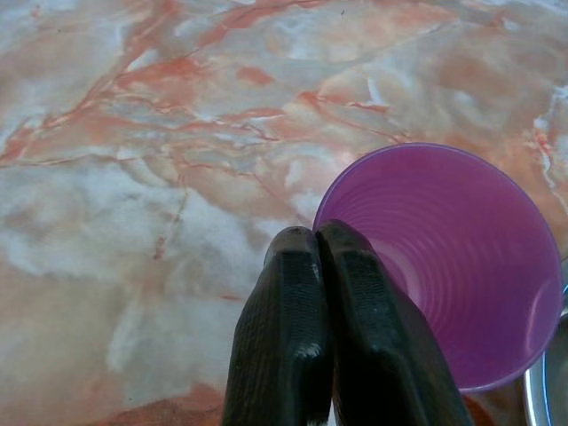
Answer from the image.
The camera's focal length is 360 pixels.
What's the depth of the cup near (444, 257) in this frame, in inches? It's 6.2 in away.
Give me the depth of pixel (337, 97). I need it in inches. The depth is 10.1 in.
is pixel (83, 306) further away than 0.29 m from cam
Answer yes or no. no
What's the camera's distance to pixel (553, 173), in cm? The camera is 23.8 cm from pixel (553, 173).
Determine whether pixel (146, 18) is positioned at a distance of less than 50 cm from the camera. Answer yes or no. yes
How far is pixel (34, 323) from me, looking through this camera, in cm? Roughly 15.7 cm from the viewpoint.
